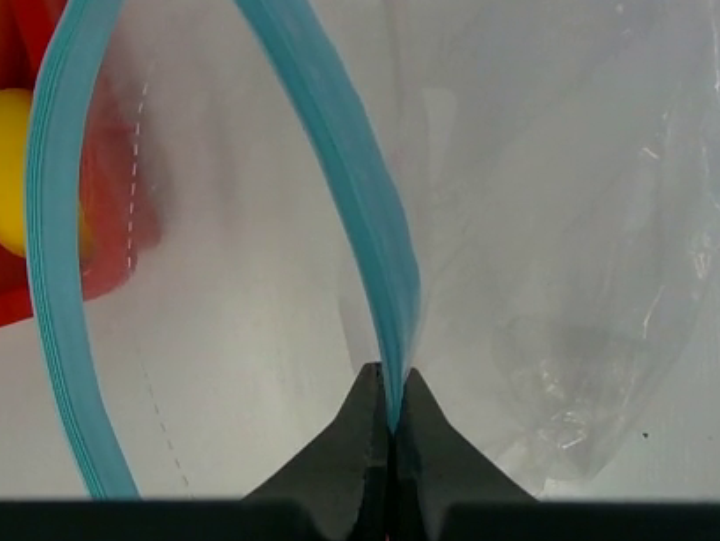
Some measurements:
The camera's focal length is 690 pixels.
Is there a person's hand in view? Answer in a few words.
No, there isn't one.
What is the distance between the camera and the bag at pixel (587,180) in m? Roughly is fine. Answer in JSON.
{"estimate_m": 0.33}
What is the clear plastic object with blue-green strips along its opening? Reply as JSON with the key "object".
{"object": "zip-top plastic bag"}
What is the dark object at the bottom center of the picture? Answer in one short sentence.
It is the gripper, with its two dark fingers closed together.
